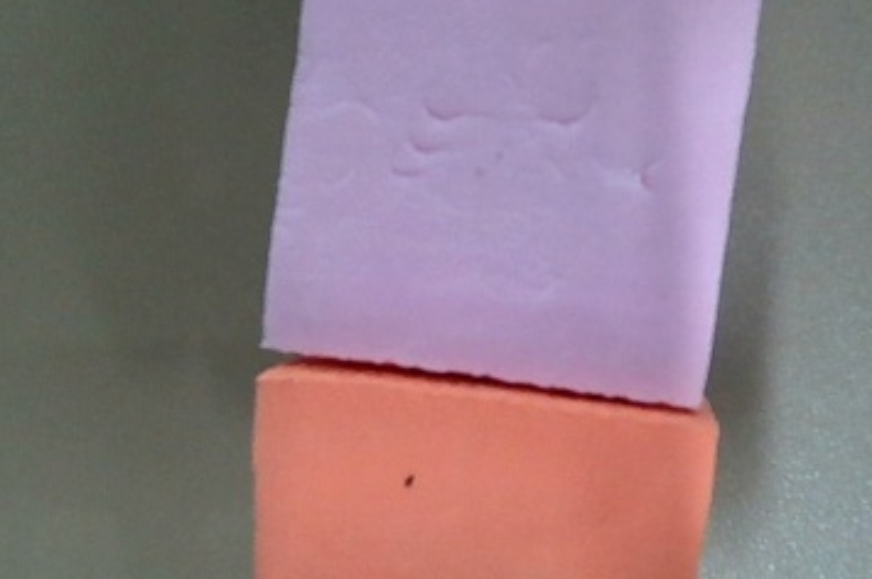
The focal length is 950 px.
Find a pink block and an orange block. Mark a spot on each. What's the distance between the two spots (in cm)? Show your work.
Pink block: pixel (524, 82), depth: about 12.3 cm
Orange block: pixel (480, 548), depth: about 11.9 cm
Difference in the image plane: about 6.0 cm
Depth difference = 12.3 - 11.9 = 0.4 cm
Straight-line distance = sqrt(difference in the image plane^2 + depth difference^2) = sqrt(6.0^2 + 0.4^2) = 6.0 cm
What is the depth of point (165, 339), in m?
0.189
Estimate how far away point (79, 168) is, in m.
0.189
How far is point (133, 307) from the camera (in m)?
0.189
